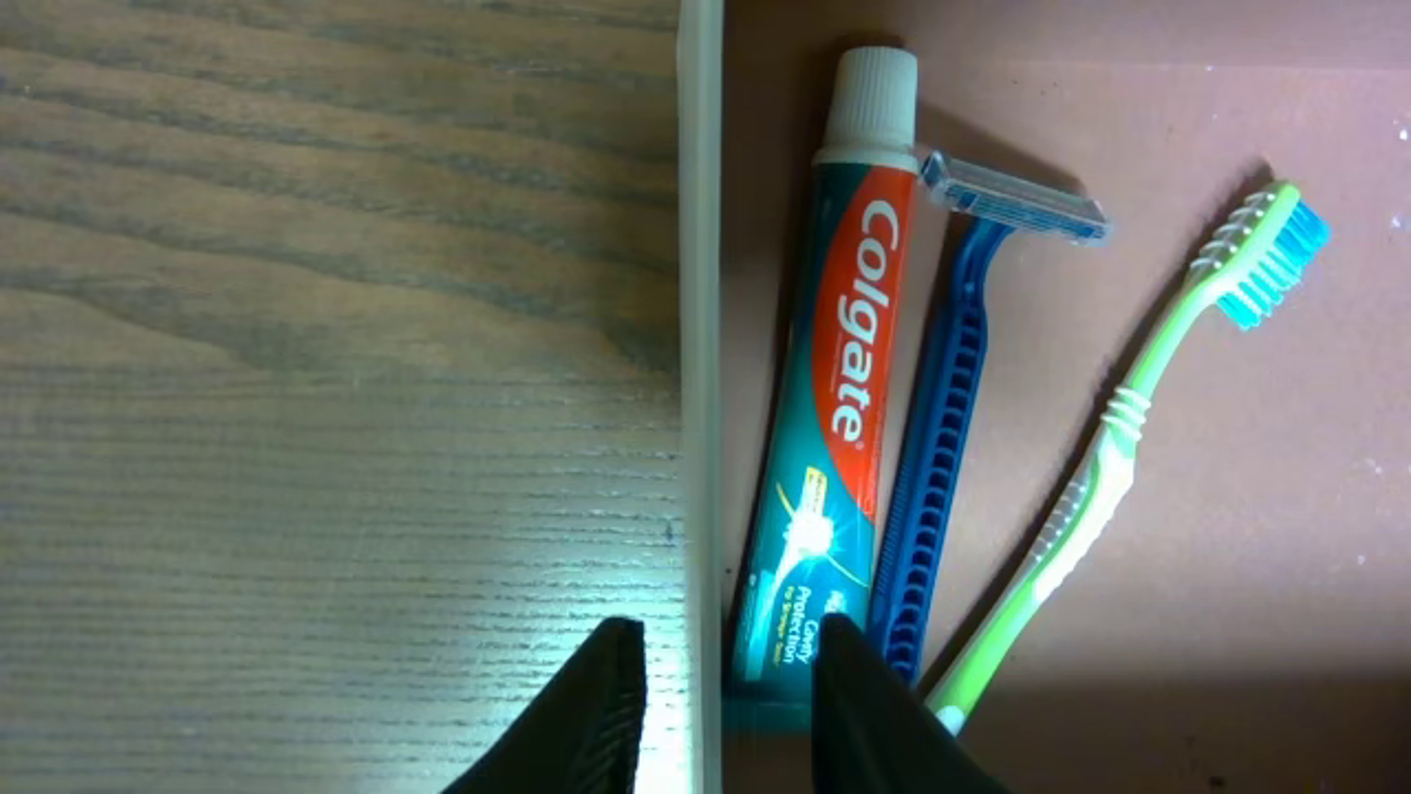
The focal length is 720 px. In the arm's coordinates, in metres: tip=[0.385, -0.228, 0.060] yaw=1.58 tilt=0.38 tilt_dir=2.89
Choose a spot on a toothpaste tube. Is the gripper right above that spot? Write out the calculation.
Toothpaste tube: at (816, 510)
Going straight down, the gripper lands at: (675, 518)
Error right in the picture: about 0.028 m
Error up in the picture: about 0.007 m
Picture right, in the arm's axes = (cos(yaw), sin(yaw)) = (cos(1.58), sin(1.58)) = (-0.009, 1.000)
Picture up, in the arm's axes = (-sin(yaw), cos(yaw)) = (-1.000, -0.009)
Move = error right * picture right + error up * picture up = 0.028 * (-0.009, 1.000) + 0.007 * (-1.000, -0.009) = (-0.007, 0.028) m
Goal = tip + move = (0.385, -0.228) + (-0.007, 0.028) = (0.378, -0.200) m
Length of the move = sqrt((-0.007)^2 + 0.028^2) = 0.029 m
Lined up (within 0.02 m)? 0.029 >= 0.02, so no
